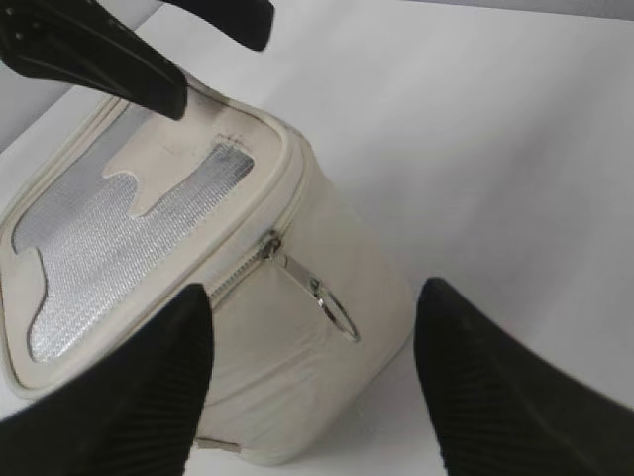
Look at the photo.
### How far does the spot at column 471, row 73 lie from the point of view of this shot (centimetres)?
34.6 centimetres

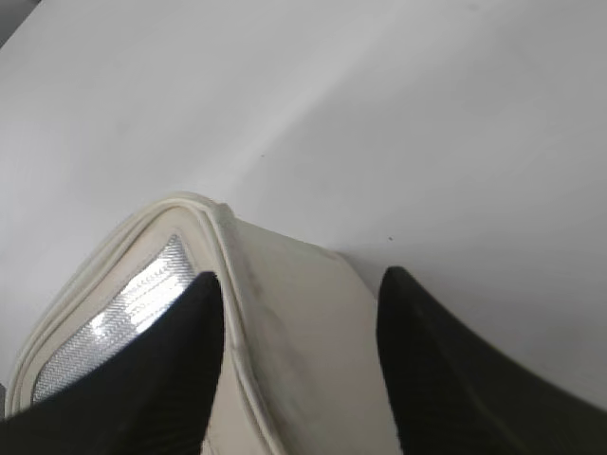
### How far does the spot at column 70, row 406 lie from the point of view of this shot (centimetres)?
6.6 centimetres

